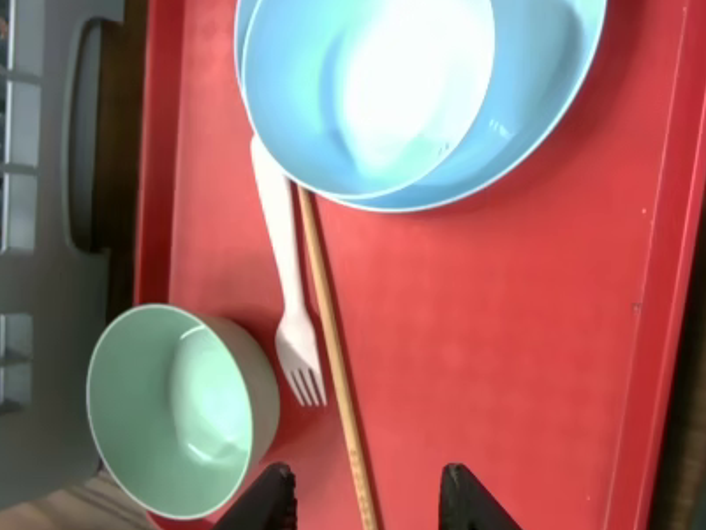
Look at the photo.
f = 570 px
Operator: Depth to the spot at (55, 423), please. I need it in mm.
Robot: The camera is 371mm from the spot at (55, 423).
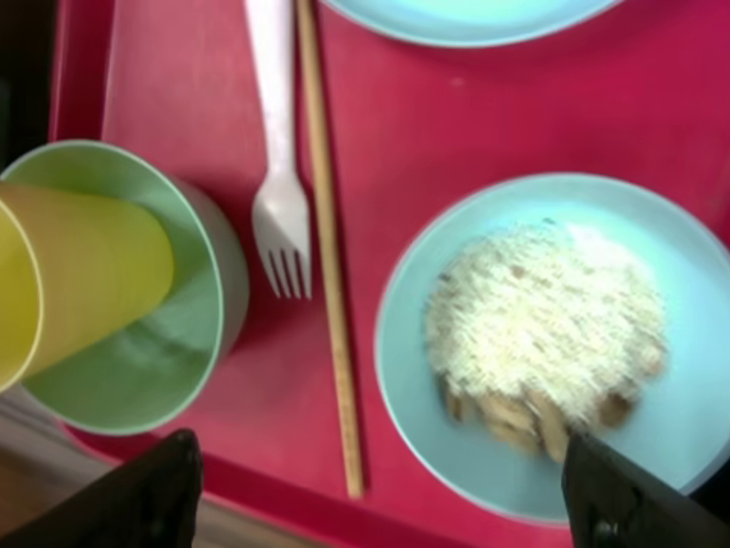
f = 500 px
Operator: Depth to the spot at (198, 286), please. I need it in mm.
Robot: The camera is 239mm from the spot at (198, 286).
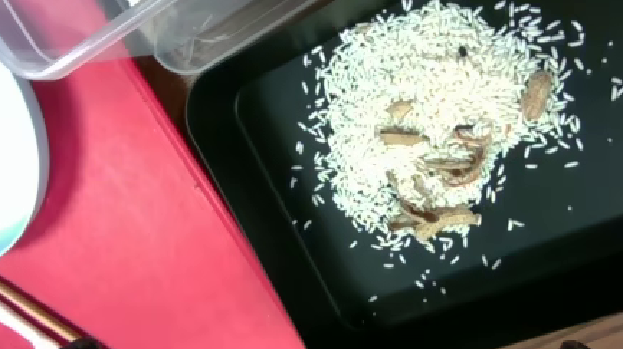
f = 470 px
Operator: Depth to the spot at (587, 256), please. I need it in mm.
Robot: The camera is 242mm from the spot at (587, 256).
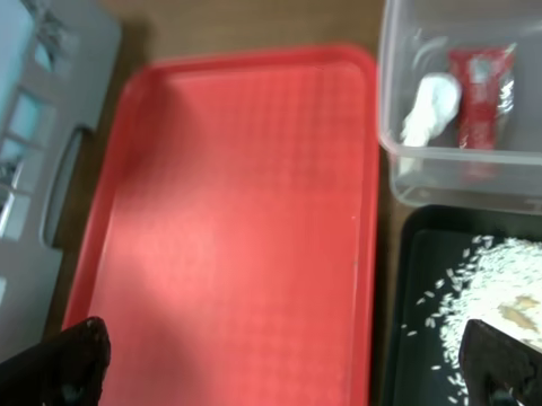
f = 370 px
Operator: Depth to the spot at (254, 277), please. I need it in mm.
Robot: The camera is 340mm from the spot at (254, 277).
